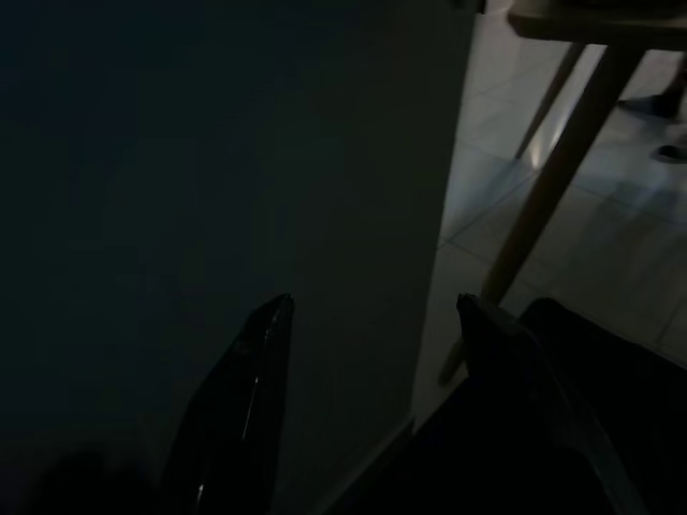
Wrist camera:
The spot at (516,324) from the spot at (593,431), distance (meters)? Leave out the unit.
0.028
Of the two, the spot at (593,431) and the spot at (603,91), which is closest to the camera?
spot at (593,431)
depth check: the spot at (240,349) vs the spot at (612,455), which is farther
spot at (240,349)
